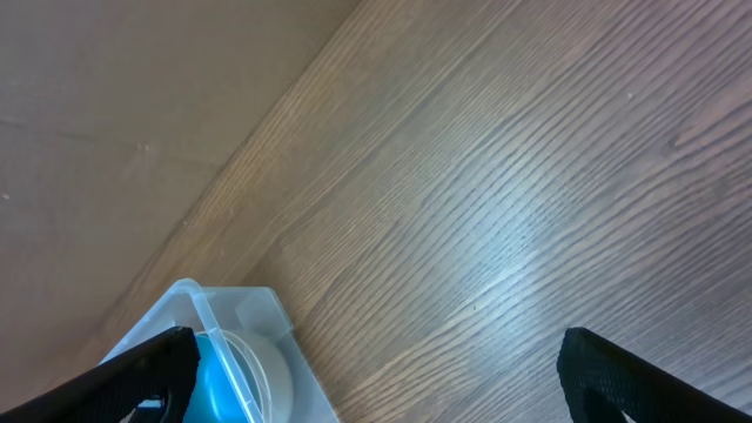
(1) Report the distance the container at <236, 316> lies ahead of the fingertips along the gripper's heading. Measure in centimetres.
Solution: The container at <236, 316> is 31.5 centimetres ahead.
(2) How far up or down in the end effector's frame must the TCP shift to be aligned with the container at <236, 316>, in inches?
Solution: The gripper's vertical error to the container at <236, 316>, expressed in its own frame, is 10.1 inches down.
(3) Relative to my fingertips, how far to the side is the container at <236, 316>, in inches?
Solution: 7.0 inches left to line up with the container at <236, 316>.
